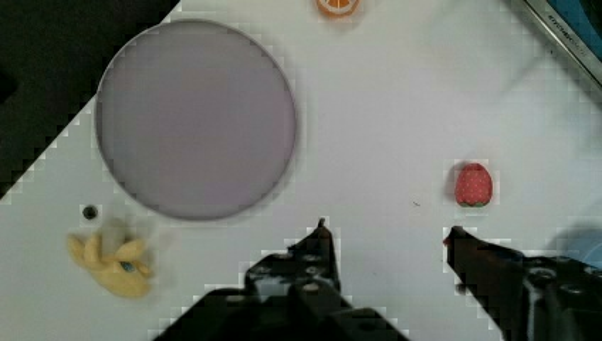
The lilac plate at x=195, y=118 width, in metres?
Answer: 0.236 m
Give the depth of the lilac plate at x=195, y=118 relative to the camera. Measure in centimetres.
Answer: 52.5 cm
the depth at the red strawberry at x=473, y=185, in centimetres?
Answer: 53.9 cm
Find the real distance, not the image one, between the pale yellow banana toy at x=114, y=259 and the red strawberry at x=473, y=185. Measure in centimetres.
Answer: 44.4 cm
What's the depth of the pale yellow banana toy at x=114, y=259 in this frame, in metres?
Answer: 0.527 m
